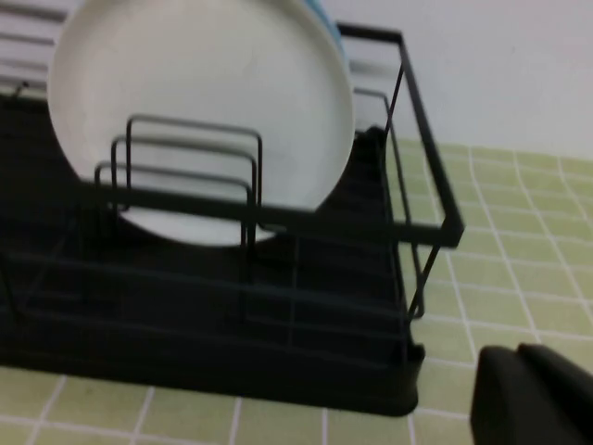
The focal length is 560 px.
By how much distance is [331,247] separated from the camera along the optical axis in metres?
0.434

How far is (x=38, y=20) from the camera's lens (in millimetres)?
517

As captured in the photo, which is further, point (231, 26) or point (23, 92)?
point (23, 92)

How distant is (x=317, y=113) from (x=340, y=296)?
130 mm

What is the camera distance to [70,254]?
0.377 m

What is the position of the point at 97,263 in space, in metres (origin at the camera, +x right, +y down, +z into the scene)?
(-0.128, 0.023, 0.374)

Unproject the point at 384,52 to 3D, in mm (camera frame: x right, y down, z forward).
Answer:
(91, -168, 534)

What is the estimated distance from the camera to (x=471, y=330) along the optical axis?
1.359 feet

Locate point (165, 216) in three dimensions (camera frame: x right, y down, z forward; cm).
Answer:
(-9.0, -0.9, 40.8)

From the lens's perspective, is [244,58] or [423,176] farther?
[423,176]

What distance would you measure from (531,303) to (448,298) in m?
0.074

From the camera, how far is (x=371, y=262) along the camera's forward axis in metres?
0.427

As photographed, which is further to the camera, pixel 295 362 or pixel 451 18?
pixel 451 18

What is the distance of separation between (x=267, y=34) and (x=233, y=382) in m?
0.220

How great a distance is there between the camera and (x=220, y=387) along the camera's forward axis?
1.029ft

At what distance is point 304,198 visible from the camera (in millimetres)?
412

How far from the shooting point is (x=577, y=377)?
9.8cm

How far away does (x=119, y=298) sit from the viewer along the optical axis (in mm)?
352

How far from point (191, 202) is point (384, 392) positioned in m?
0.159

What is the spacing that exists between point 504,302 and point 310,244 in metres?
0.163
